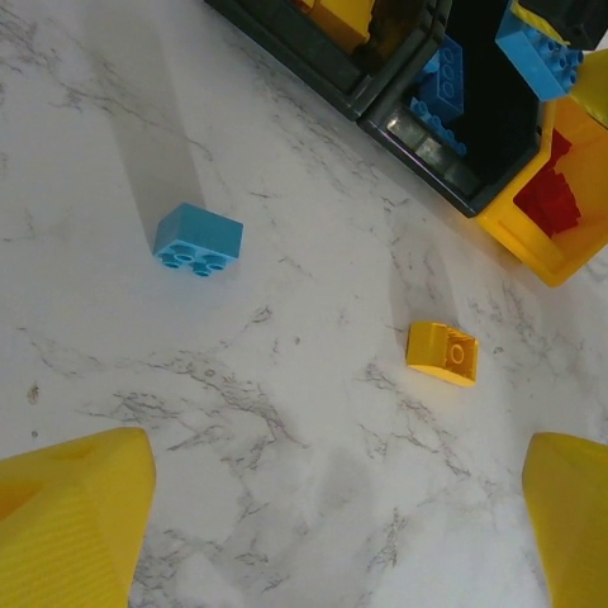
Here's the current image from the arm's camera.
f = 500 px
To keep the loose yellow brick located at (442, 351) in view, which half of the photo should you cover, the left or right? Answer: left
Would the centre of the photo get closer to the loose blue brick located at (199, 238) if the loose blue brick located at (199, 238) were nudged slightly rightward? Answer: yes
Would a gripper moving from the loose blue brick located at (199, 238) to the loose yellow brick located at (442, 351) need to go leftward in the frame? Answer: no
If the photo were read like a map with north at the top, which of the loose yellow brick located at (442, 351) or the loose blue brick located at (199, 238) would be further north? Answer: the loose blue brick
